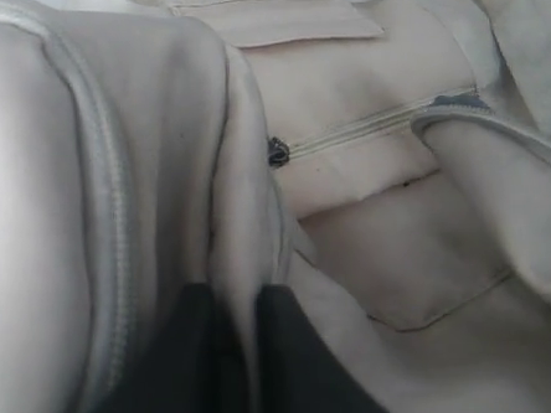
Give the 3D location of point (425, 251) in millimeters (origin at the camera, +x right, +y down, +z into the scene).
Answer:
(64, 19, 270)

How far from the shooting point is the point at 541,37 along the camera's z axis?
328 millimetres

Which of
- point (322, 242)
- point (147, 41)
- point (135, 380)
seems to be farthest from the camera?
point (322, 242)

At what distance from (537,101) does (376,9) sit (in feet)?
0.310

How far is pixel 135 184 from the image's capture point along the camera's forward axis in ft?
0.357

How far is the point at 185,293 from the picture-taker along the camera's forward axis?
111 millimetres

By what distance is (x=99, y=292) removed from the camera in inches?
3.89

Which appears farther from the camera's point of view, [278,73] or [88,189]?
[278,73]

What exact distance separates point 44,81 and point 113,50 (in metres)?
0.017

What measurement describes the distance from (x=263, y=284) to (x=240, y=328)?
0.010 metres

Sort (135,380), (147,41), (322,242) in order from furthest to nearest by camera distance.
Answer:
(322,242) > (147,41) > (135,380)

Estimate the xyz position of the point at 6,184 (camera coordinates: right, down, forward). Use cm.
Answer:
(-4.3, -0.4, 9.5)

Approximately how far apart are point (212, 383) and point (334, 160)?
0.179 metres

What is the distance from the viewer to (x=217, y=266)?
118 mm

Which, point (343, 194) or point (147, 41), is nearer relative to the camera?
point (147, 41)

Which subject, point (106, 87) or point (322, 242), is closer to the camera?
point (106, 87)

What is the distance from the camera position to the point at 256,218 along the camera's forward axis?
0.123 metres

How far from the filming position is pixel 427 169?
282 millimetres

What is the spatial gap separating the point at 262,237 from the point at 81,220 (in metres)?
0.037

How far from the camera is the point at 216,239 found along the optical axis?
0.121 m

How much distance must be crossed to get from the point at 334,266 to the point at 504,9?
17.5 centimetres

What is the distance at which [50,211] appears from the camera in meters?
0.096

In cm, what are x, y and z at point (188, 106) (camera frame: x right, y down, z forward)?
(-1.8, -2.1, 12.5)
